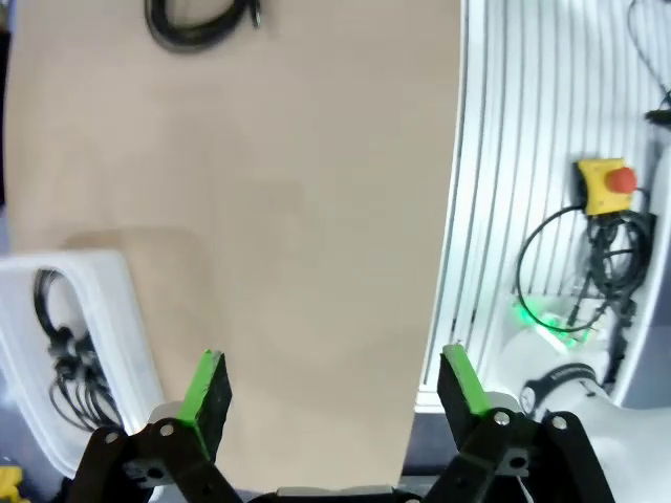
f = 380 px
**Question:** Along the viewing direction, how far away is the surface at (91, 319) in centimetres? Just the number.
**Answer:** 31.3

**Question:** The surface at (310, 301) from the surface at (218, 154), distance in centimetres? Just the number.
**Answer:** 18.8

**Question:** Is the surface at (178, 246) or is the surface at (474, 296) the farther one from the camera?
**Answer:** surface at (474, 296)

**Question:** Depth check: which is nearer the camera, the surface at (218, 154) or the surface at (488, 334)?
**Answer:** surface at (218, 154)

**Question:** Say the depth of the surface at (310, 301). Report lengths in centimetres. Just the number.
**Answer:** 41.9

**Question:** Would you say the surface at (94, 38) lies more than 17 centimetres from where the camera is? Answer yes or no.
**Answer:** Yes

